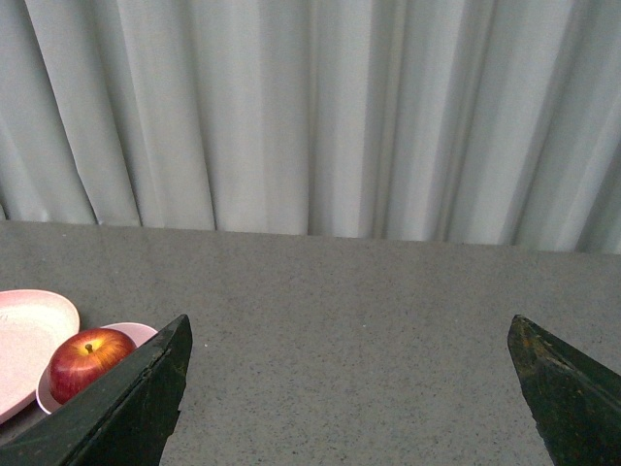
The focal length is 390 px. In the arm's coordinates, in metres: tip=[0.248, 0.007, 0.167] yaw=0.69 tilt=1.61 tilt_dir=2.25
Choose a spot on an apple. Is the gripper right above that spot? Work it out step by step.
Apple: at (90, 362)
Going straight down, the gripper lands: below the picture
Offset right in the picture ≈ -0.216 m
Offset up in the picture ≈ 0.183 m
Picture right, in the arm's axes = (cos(yaw), sin(yaw)) = (cos(0.69), sin(0.69)) = (0.771, 0.637)
Picture up, in the arm's axes = (-sin(yaw), cos(yaw)) = (-0.637, 0.771)
Move = offset right × picture right + offset up × picture up = -0.216 × (0.771, 0.637) + 0.183 × (-0.637, 0.771) = (-0.283, 0.004) m
Goal = tip + move = (0.248, 0.007) + (-0.283, 0.004) = (-0.035, 0.011) m
Length of the move = √((-0.283)² + 0.004²) = 0.283 m
Lined up (within 0.02 m)? 0.283 ≥ 0.02, so no
